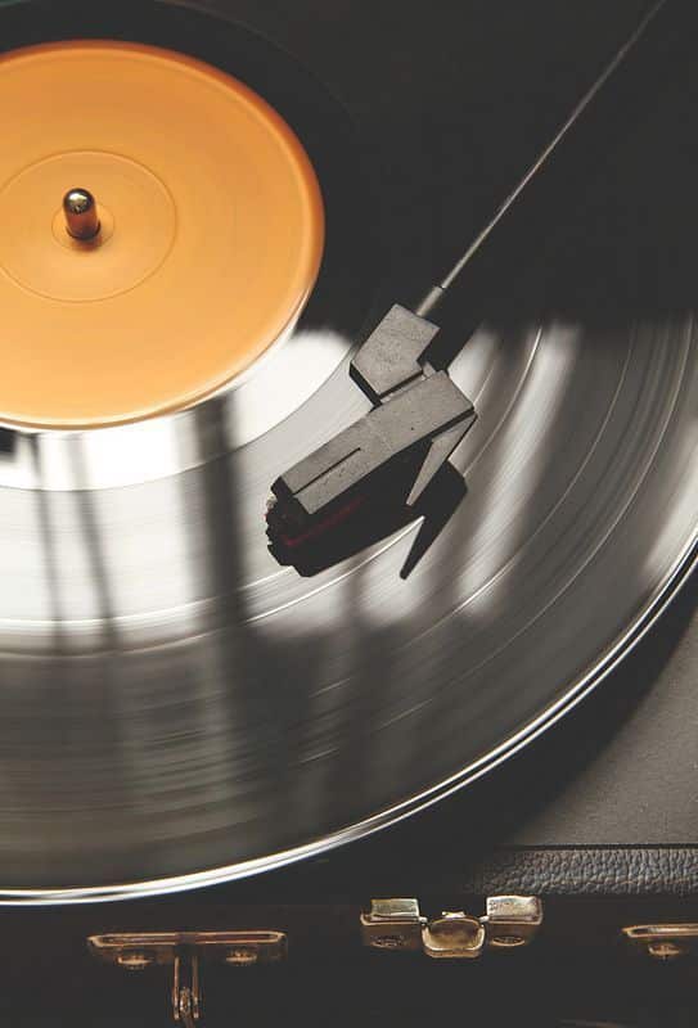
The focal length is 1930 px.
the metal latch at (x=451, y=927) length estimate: 3.9 centimetres.
